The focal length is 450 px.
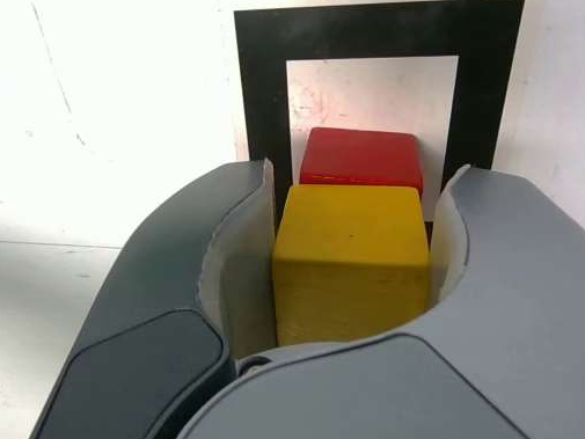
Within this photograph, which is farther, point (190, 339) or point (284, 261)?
point (284, 261)

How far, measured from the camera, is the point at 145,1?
0.528 ft

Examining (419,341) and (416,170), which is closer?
(419,341)

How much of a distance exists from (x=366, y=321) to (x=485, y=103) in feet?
0.32

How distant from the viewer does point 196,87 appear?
0.581 ft

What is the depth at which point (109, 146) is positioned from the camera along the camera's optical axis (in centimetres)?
19.7

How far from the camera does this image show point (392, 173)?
5.91 inches

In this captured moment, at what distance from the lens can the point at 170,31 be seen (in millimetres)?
166

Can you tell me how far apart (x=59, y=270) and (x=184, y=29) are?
0.509ft

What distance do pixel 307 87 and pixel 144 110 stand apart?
0.07 metres

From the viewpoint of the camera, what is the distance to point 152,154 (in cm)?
19.6

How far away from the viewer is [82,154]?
7.92 inches

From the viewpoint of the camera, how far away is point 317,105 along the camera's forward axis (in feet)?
0.57

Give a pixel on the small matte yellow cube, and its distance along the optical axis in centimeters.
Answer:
(352, 263), 11.6 centimeters

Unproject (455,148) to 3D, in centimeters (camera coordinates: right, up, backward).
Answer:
(6.3, 2.8, -17.8)

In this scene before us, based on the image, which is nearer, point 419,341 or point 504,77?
point 419,341

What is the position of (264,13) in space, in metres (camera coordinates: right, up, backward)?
(-0.010, 0.074, -0.159)

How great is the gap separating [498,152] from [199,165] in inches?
4.79
